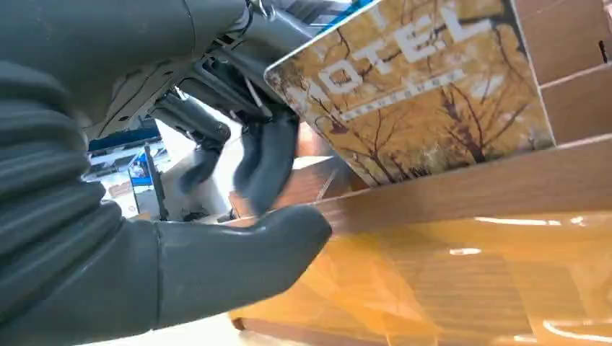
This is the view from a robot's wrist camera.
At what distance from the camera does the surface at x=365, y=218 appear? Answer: 11.8 cm
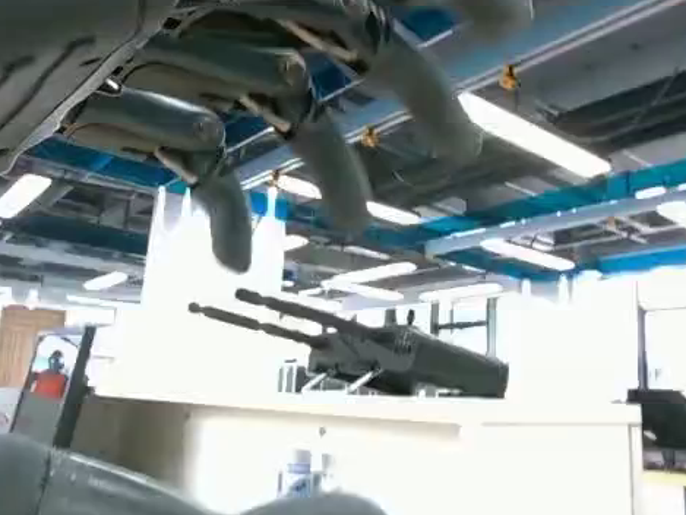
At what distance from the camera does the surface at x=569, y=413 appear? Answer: 46.3 cm
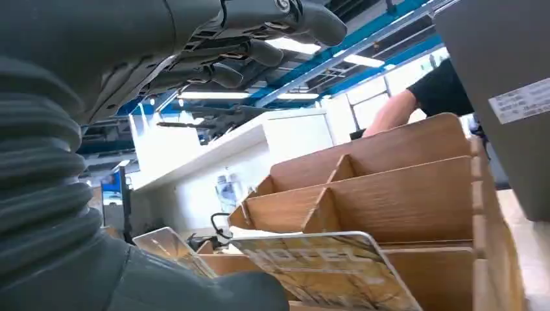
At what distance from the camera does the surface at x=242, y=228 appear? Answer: 27.1 cm
